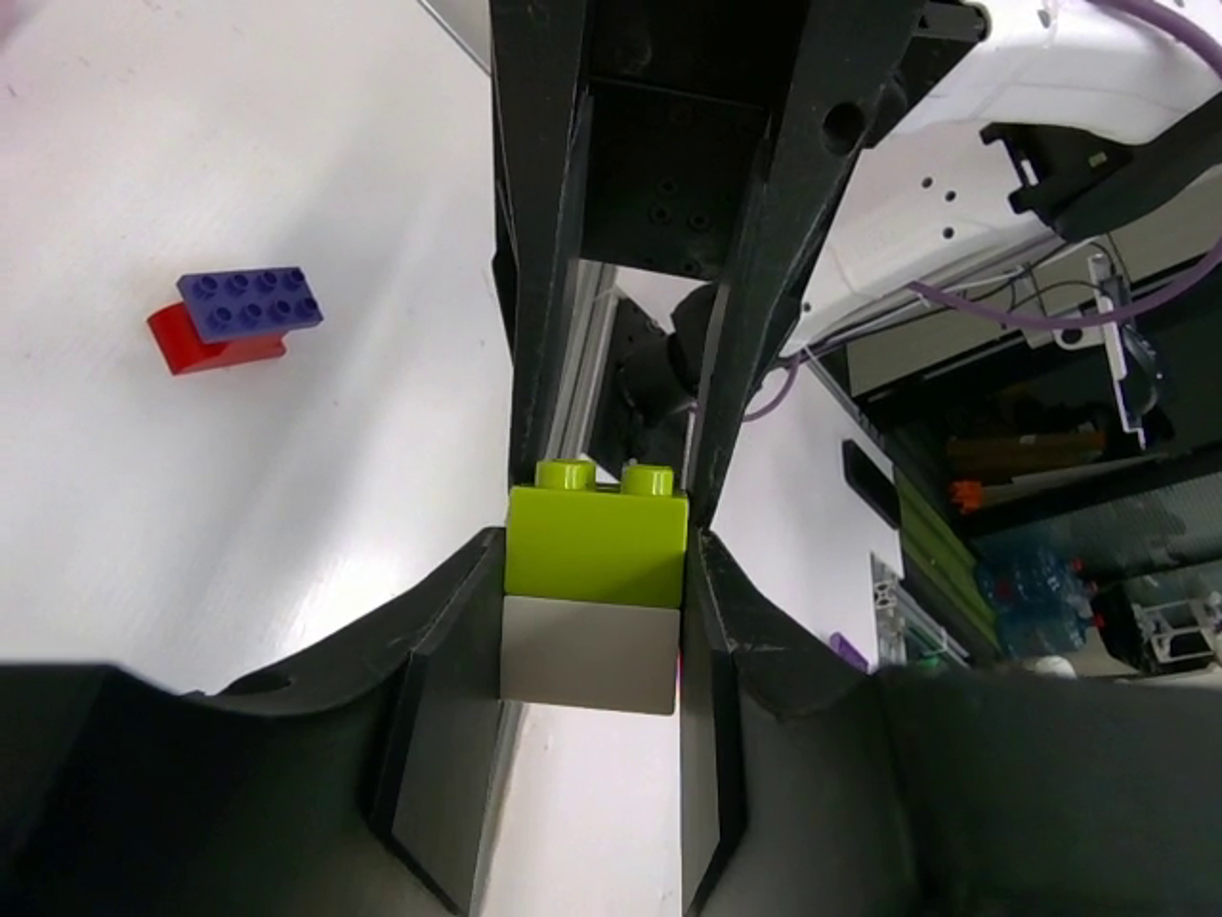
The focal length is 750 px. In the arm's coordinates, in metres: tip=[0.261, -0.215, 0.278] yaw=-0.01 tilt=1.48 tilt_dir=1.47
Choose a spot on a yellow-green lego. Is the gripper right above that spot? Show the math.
Yellow-green lego: pixel (583, 543)
Spot straight below the gripper: (580, 549)
Gap right in the image ~ -0.010 m
Gap up in the image ~ -0.006 m
Image right, in the arm's axes = (cos(yaw), sin(yaw)) = (cos(-0.01), sin(-0.01)) = (1.000, -0.010)
Image up, in the arm's axes = (-sin(yaw), cos(yaw)) = (0.010, 1.000)
Move = gap right * image right + gap up * image up = -0.010 * (1.000, -0.010) + (-0.006) * (0.010, 1.000) = (-0.010, -0.006) m
Goal = tip + move = (0.261, -0.215) + (-0.010, -0.006) = (0.251, -0.221) m
Distance to move = sqrt((-0.010)**2 + (-0.006)**2) = 0.012 m
Lined up (within 0.02 m)? 0.012 < 0.02, so yes
